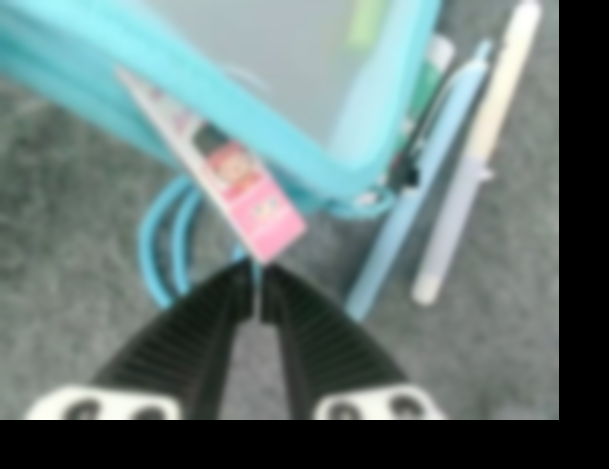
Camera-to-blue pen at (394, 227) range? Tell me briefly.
Approximately 17.8cm.
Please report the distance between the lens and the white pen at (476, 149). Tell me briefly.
I'd say 17.8cm.
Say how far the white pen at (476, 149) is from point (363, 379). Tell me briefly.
Roughly 13.2cm in a straight line.
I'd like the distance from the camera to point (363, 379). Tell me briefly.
8.4cm from the camera.
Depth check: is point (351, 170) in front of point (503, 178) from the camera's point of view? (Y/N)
Y
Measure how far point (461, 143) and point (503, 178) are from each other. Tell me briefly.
About 2.7cm.
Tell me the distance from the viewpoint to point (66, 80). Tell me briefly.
I'd estimate 11.7cm.
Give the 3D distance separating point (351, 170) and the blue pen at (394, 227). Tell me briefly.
About 7.5cm, straight-line.
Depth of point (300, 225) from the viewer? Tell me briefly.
Point (300, 225) sits about 11.0cm away.
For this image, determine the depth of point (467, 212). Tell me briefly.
That's 18.0cm.
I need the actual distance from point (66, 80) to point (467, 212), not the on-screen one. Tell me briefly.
That's roughly 16.5cm.
